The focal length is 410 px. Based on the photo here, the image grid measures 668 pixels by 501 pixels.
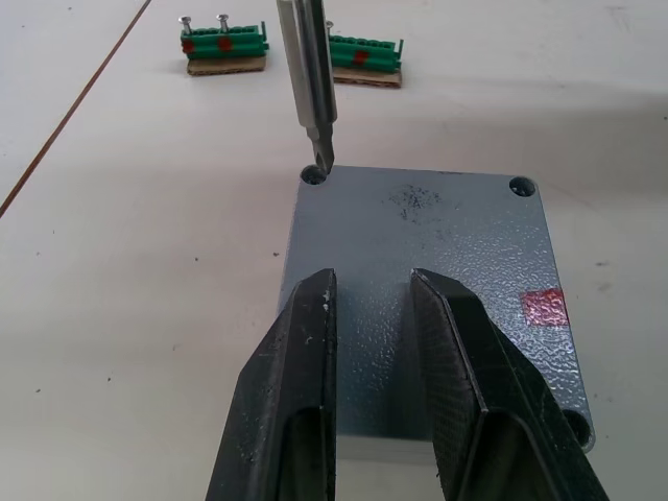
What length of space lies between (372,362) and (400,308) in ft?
0.049

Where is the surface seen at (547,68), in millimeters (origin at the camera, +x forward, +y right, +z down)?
(237, 125, -106)

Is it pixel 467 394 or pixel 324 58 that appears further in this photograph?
pixel 324 58

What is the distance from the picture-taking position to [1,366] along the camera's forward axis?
14.4cm

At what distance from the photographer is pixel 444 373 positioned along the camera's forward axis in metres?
0.071

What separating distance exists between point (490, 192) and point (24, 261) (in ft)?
0.594

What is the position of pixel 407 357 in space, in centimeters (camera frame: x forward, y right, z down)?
(9.2, 1.7, 2.4)

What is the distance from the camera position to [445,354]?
2.83 inches

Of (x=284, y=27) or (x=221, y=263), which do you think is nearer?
(x=284, y=27)

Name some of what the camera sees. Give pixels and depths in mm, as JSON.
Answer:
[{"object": "grey lid", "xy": [419, 241], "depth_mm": 110}]

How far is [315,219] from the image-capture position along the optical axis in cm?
11.5

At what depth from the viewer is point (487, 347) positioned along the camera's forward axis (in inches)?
2.65

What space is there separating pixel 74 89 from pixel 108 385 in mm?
171

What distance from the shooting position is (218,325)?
15.2 cm

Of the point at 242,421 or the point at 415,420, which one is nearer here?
the point at 242,421

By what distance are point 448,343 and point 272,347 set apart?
30mm

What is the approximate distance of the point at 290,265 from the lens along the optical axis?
10.8 centimetres

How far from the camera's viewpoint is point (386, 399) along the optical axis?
0.285ft
